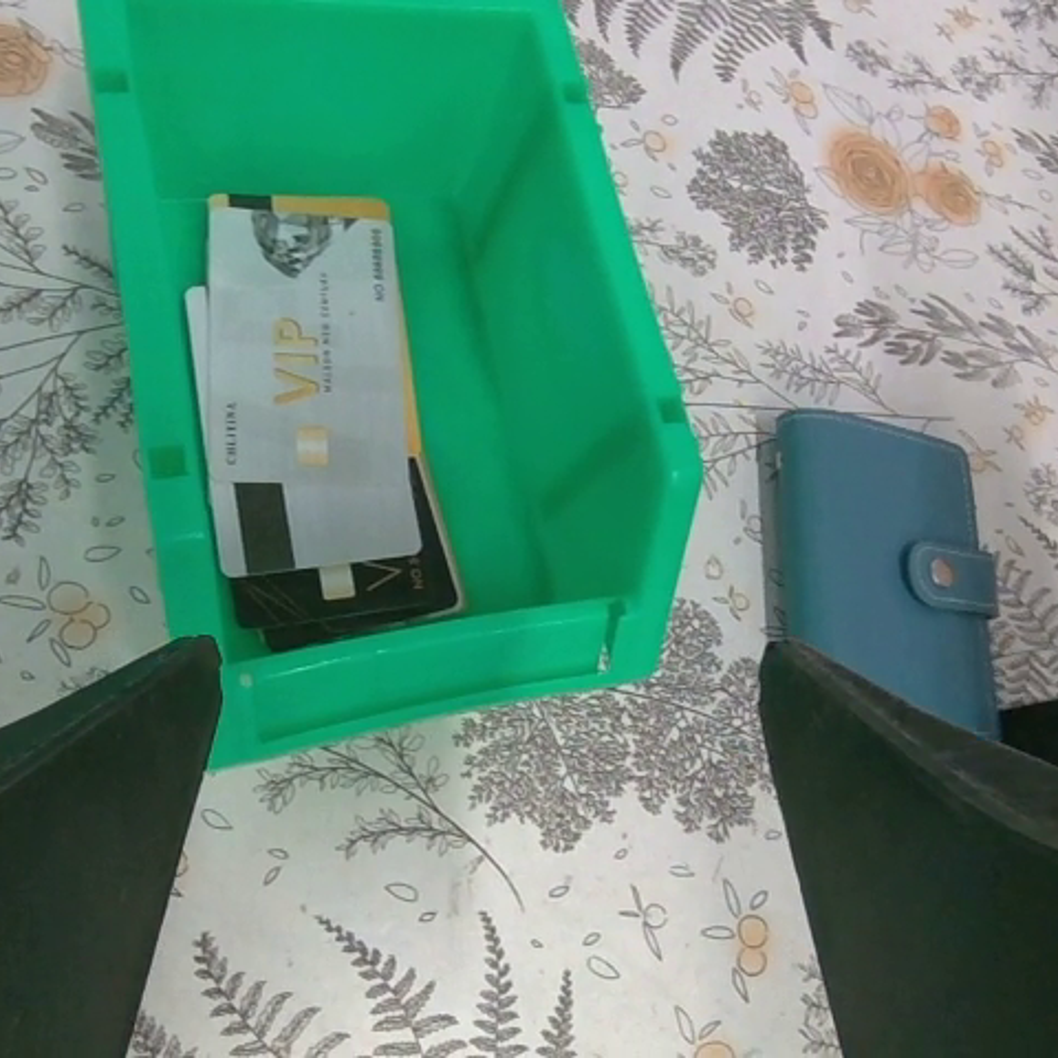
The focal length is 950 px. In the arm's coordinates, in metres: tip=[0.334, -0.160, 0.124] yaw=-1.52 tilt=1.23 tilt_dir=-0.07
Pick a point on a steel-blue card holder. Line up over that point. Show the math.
Steel-blue card holder: pixel (893, 600)
Spot straight below the gripper: (380, 729)
Error right in the picture ≈ 0.164 m
Error up in the picture ≈ 0.049 m
Picture right, in the arm's axes = (cos(yaw), sin(yaw)) = (cos(-1.52), sin(-1.52)) = (0.051, -0.999)
Picture up, in the arm's axes = (-sin(yaw), cos(yaw)) = (0.999, 0.051)
Move = error right * picture right + error up * picture up = 0.164 * (0.051, -0.999) + 0.049 * (0.999, 0.051) = (0.057, -0.161) m
Target = tip + move = (0.334, -0.160) + (0.057, -0.161) = (0.391, -0.321) m
Distance to move = sqrt(0.057^2 + (-0.161)^2) = 0.171 m
Already lined up (within 0.02 m)? 0.171 >= 0.02, so no
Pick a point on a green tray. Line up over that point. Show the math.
Green tray: pixel (406, 100)
Spot straight below the gripper: (380, 729)
Error right in the picture ≈ -0.004 m
Error up in the picture ≈ 0.168 m
Picture right, in the arm's axes = (cos(yaw), sin(yaw)) = (cos(-1.52), sin(-1.52)) = (0.051, -0.999)
Picture up, in the arm's axes = (-sin(yaw), cos(yaw)) = (0.999, 0.051)
Move = error right * picture right + error up * picture up = -0.004 * (0.051, -0.999) + 0.168 * (0.999, 0.051) = (0.168, 0.013) m
Target = tip + move = (0.334, -0.160) + (0.168, 0.013) = (0.502, -0.147) m
Distance to move = sqrt(0.168^2 + 0.013^2) = 0.169 m
Already lined up (within 0.02 m)? 0.169 >= 0.02, so no
